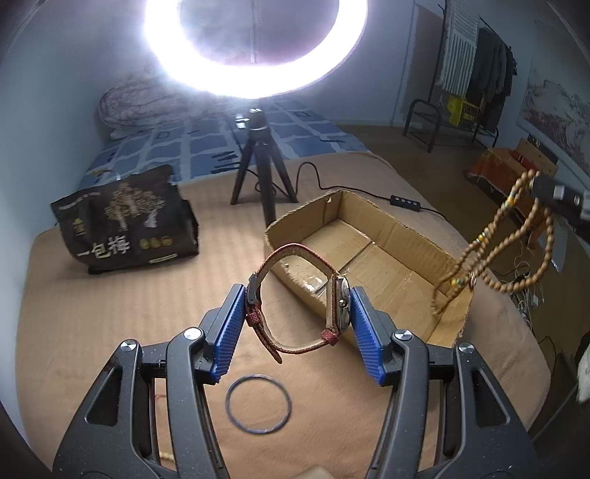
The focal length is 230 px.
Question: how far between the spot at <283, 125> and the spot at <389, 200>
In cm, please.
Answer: 52.0 cm

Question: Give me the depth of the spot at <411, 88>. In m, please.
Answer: 1.620 m

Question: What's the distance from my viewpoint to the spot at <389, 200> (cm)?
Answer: 44.7 cm

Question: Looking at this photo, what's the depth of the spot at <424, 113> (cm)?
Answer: 152.9 cm

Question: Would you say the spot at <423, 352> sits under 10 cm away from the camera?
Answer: yes

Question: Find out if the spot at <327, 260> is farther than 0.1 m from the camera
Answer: yes

